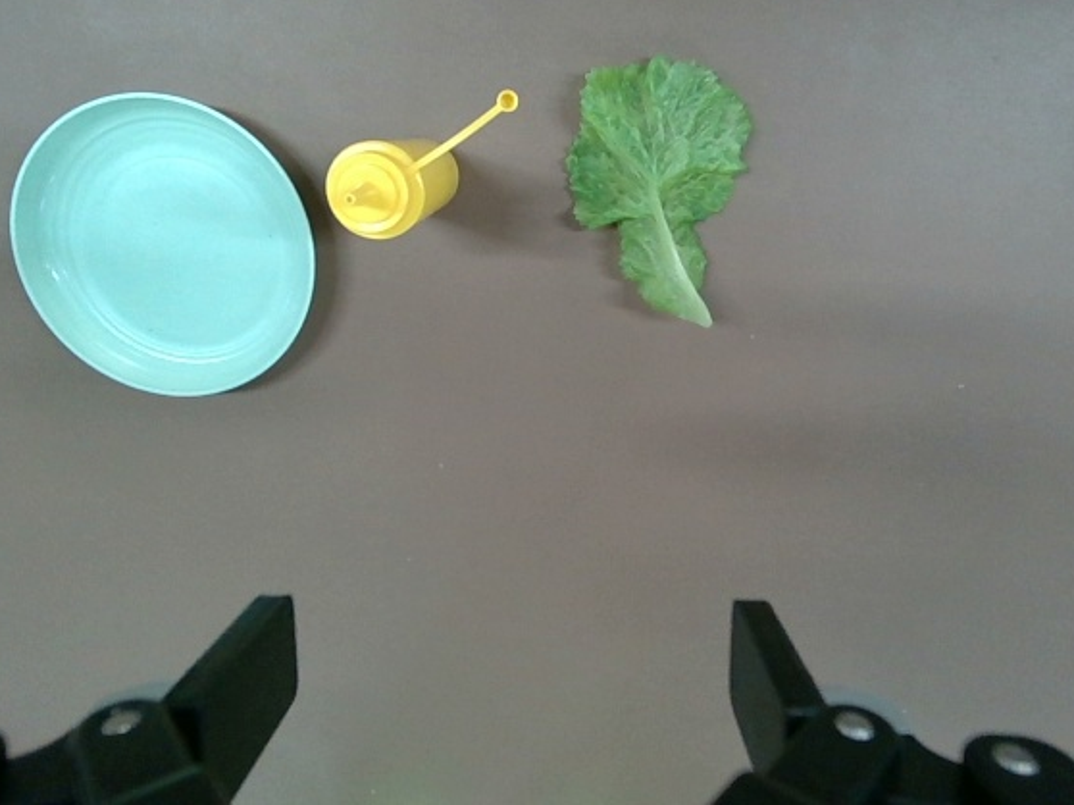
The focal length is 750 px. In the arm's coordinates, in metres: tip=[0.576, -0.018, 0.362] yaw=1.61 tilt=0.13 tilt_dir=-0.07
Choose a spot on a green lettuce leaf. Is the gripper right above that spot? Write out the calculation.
Green lettuce leaf: pixel (655, 158)
Where the gripper would land: (554, 306)
Gap right in the image ≈ 0.065 m
Gap up in the image ≈ 0.098 m
Image right, in the arm's axes = (cos(yaw), sin(yaw)) = (cos(1.61), sin(1.61)) = (-0.039, 0.999)
Image up, in the arm's axes = (-sin(yaw), cos(yaw)) = (-0.999, -0.039)
Move = gap right × image right + gap up × image up = 0.065 × (-0.039, 0.999) + 0.098 × (-0.999, -0.039) = (-0.100, 0.061) m
Target = tip + move = (0.576, -0.018) + (-0.100, 0.061) = (0.476, 0.043) m
Distance to move = √((-0.100)² + 0.061²) = 0.117 m
Lined up (within 0.02 m)? 0.117 ≥ 0.02, so no
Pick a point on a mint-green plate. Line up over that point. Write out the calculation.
Mint-green plate: pixel (164, 251)
Where the gripper would land: (554, 306)
Gap right in the image ≈ -0.264 m
Gap up in the image ≈ 0.040 m
Image right, in the arm's axes = (cos(yaw), sin(yaw)) = (cos(1.61), sin(1.61)) = (-0.039, 0.999)
Image up, in the arm's axes = (-sin(yaw), cos(yaw)) = (-0.999, -0.039)
Move = gap right × image right + gap up × image up = -0.264 × (-0.039, 0.999) + 0.040 × (-0.999, -0.039) = (-0.030, -0.265) m
Target = tip + move = (0.576, -0.018) + (-0.030, -0.265) = (0.546, -0.283) m
Distance to move = √((-0.030)² + (-0.265)²) = 0.267 m
Lined up to begin with (within 0.02 m)? 0.267 ≥ 0.02, so no
